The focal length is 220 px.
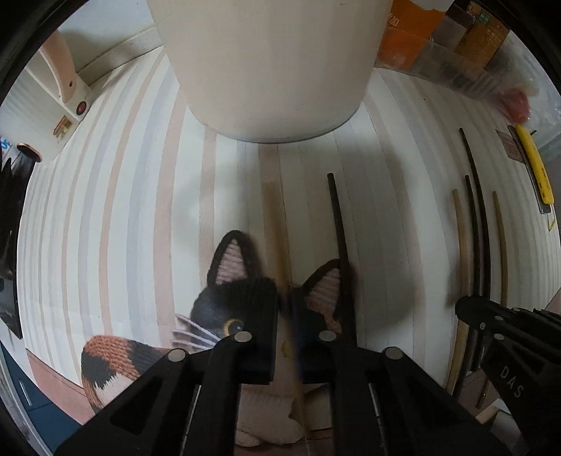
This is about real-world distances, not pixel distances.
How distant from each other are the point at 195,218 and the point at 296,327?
11.6 cm

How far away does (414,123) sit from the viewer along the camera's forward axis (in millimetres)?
184

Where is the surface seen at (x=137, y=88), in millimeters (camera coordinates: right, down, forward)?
(-191, -199, 184)

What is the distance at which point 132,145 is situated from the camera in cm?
17.0

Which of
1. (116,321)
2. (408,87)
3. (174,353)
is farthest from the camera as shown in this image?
(408,87)

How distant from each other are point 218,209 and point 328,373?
13.5 centimetres

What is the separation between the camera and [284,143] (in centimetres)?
17.1

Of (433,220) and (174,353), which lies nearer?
(174,353)

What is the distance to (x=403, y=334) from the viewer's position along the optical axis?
14.1 cm

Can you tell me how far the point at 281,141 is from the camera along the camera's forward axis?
0.545ft

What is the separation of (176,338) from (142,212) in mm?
109

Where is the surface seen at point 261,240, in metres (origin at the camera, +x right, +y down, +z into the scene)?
(-0.014, 0.002, 0.155)

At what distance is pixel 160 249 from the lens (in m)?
0.153

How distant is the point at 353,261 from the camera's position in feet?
0.499

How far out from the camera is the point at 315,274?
0.150 metres

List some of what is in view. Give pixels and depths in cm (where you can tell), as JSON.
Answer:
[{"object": "dark chopstick", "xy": [338, 228], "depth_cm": 15.7}, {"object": "large white cylindrical container", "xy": [270, 63], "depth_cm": 8.8}, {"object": "cat-shaped mat", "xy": [224, 312], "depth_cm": 14.4}, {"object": "blurred light wooden chopstick", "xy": [275, 225], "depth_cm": 15.8}, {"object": "red button", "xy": [82, 107]}]

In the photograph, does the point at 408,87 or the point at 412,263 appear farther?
the point at 408,87

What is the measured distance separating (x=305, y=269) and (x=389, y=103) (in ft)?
0.686
